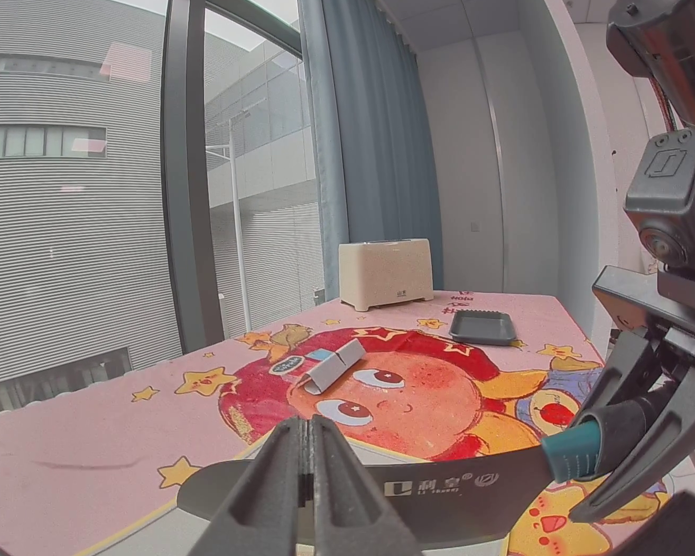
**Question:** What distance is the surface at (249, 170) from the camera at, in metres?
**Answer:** About 1.018m.

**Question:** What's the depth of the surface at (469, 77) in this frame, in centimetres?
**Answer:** About 228.7cm.

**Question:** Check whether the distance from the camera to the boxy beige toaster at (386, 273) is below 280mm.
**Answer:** No.

